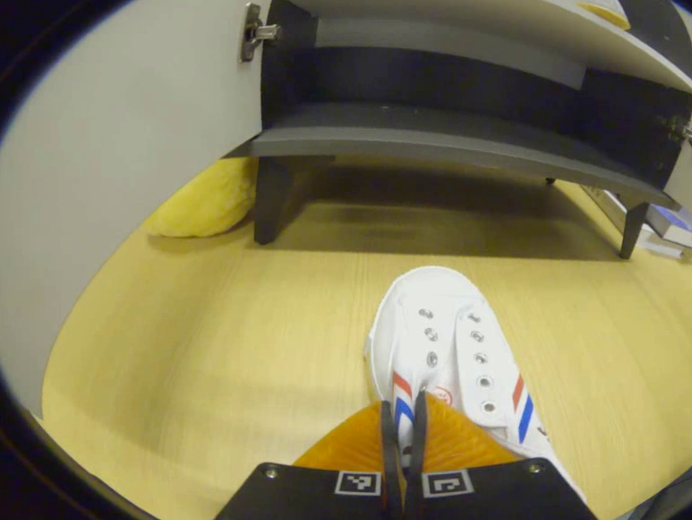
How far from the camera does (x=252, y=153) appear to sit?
0.679 feet

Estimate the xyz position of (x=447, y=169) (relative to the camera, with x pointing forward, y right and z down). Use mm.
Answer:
(441, 166, -175)

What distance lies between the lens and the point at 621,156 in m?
0.241

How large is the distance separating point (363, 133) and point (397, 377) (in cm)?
19.8

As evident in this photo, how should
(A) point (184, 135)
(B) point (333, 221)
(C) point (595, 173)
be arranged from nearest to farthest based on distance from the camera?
(A) point (184, 135)
(C) point (595, 173)
(B) point (333, 221)

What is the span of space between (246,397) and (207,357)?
0.051 metres

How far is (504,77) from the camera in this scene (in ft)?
1.011

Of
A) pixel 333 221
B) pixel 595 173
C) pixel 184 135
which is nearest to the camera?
pixel 184 135

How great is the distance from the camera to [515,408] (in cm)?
10.6

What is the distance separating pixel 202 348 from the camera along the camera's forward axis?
0.203 metres

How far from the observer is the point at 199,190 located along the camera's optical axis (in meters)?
0.265

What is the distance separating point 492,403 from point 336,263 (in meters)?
0.196

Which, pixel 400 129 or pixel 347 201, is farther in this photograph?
pixel 347 201

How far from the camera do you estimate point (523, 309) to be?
8.48 inches

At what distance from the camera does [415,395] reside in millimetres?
122

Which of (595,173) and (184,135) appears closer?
(184,135)

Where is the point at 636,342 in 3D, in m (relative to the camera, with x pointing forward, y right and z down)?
(0.162, 0.283, 0.097)

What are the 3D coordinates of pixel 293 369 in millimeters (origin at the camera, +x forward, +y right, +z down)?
(190, -41, 88)

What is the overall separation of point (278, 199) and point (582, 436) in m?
0.357

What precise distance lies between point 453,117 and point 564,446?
402 millimetres

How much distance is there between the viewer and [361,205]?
1.152ft

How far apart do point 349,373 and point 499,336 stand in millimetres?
104

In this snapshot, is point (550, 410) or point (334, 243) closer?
point (550, 410)
